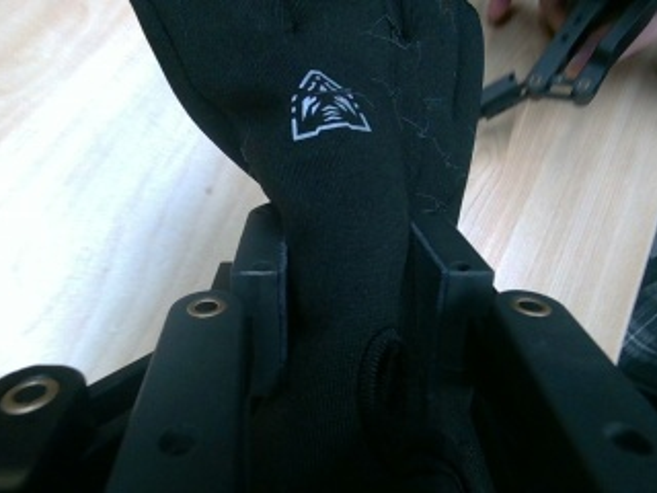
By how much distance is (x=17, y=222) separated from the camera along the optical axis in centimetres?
20.3

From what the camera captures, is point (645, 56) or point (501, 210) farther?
point (645, 56)

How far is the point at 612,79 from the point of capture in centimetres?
31.6

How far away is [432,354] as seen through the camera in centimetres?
8.7

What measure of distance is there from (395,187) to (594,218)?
23.3 cm

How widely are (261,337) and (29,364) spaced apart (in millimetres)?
160

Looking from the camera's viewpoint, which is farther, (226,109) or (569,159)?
(569,159)

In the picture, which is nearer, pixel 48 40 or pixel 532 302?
pixel 532 302

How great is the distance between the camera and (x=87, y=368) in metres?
0.192

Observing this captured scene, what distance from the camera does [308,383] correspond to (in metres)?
0.085

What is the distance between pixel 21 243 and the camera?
201 mm

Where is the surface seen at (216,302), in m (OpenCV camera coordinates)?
(-0.019, 0.010, 0.077)

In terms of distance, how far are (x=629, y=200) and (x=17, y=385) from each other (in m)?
0.328

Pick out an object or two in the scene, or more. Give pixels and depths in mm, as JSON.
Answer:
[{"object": "glove", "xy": [339, 185], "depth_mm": 92}, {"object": "small white logo", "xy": [327, 105], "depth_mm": 96}]

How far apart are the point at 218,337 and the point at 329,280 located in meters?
0.028

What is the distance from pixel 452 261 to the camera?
85 mm

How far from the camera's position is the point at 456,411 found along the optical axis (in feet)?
0.281

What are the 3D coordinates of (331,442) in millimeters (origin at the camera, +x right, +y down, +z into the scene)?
(1, 36, 82)
